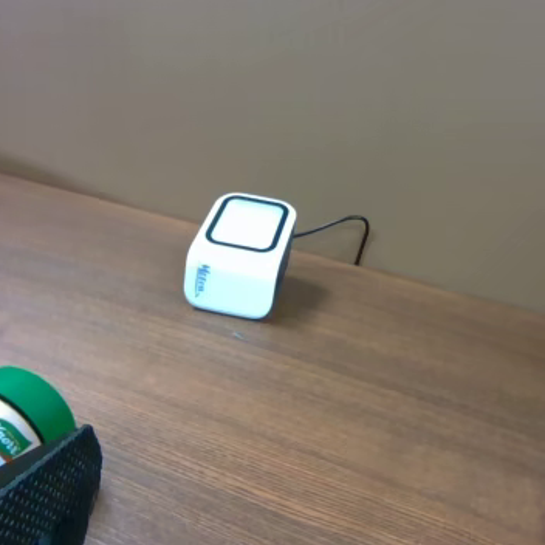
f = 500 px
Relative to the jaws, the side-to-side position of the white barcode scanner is 10.1 cm left.
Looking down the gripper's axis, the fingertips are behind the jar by 12.8 cm.
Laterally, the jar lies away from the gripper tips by 17.4 cm left.
